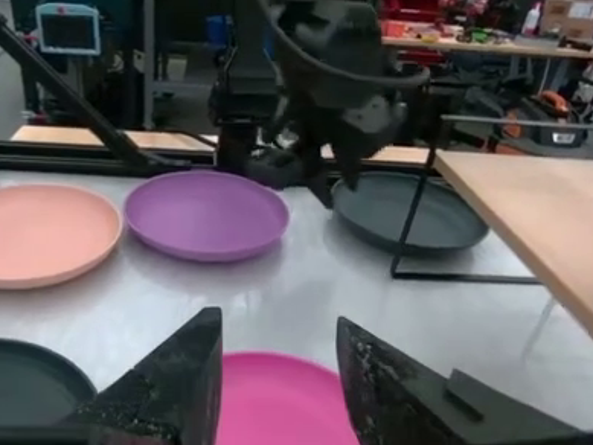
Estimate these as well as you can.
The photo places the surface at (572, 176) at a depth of 471 mm.
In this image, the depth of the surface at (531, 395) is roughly 434 mm.
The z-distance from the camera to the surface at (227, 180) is 640 mm.
